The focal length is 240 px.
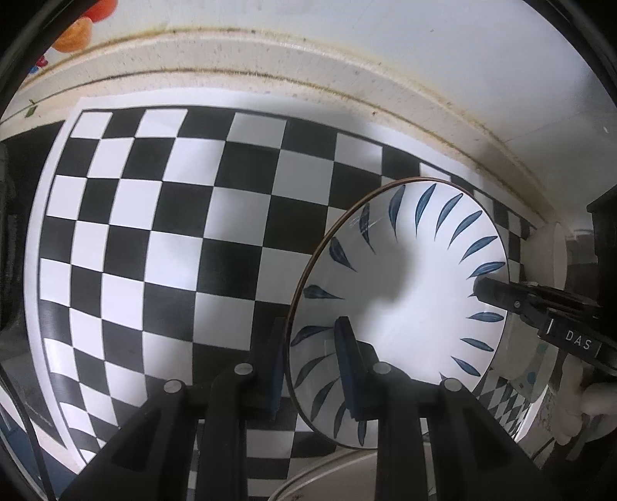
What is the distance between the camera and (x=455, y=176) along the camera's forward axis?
0.706ft

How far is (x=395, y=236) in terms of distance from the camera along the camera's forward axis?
0.435 ft

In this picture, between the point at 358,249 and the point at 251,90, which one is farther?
the point at 251,90

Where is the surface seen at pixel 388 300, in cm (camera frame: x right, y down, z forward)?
(5.0, 2.5, 14.5)

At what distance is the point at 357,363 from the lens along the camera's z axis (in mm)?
82

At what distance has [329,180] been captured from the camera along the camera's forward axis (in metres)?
0.18

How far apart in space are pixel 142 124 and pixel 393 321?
0.26m

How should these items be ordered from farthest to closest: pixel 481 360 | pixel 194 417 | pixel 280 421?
pixel 280 421, pixel 481 360, pixel 194 417

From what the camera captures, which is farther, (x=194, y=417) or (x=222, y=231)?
(x=222, y=231)

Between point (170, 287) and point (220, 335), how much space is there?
0.171 ft

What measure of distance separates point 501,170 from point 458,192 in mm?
212

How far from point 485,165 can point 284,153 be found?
26.1cm

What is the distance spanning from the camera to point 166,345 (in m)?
0.15

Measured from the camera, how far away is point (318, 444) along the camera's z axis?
0.18m

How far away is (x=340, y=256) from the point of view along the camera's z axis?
0.401ft

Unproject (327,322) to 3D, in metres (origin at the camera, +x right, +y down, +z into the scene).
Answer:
(0.009, 0.033, 0.126)

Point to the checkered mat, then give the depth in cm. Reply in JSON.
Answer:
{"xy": [154, 239], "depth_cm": 14.8}

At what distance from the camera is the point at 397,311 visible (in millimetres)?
148
